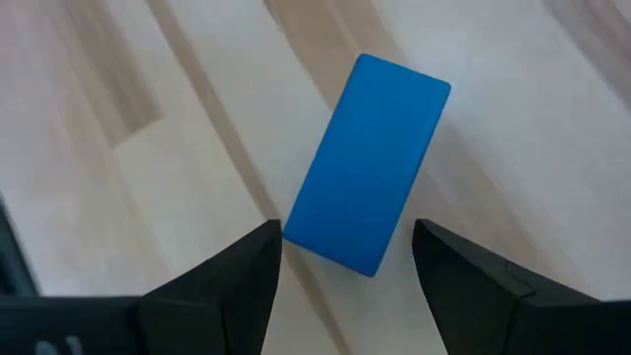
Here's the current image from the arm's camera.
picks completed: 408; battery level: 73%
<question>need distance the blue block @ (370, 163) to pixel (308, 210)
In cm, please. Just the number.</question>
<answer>2.6</answer>
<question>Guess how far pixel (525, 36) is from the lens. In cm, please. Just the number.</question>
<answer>12.3</answer>
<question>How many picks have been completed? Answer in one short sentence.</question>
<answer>408 picks have been completed.</answer>
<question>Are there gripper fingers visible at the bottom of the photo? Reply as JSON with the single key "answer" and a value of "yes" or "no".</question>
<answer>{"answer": "yes"}</answer>
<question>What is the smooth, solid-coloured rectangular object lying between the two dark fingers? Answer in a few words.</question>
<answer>A blue block</answer>
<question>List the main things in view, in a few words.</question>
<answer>Blue block, black gripper fingers, wooden surface</answer>
